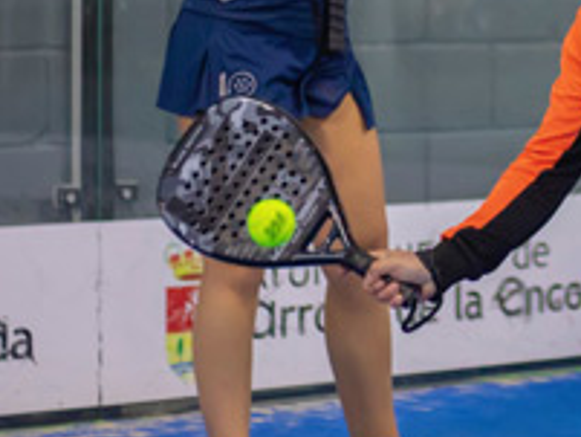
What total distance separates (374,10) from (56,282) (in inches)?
47.0

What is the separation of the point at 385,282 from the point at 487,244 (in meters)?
0.24

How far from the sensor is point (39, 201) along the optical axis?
5174 mm

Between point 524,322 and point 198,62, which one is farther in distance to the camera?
point 524,322

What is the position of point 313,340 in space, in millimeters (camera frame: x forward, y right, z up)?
(5394, 58, -301)

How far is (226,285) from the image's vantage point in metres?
3.91

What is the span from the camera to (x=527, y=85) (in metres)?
5.89

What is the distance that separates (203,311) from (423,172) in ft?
6.23

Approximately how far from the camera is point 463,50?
19.0 feet

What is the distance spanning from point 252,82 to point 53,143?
144 centimetres

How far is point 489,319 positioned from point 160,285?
96cm

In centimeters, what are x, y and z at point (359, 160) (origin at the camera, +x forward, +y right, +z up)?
(398, 13, 11)

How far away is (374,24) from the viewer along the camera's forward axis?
5657 mm

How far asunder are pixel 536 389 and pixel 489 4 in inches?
41.9

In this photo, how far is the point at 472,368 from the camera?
565cm

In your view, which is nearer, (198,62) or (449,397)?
(198,62)

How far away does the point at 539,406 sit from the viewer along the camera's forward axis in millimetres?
5284

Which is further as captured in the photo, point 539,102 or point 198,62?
point 539,102

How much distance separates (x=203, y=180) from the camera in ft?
10.9

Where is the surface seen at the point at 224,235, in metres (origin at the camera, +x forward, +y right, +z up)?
(3.31, -0.10, -0.03)

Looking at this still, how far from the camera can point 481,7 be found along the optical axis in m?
5.81
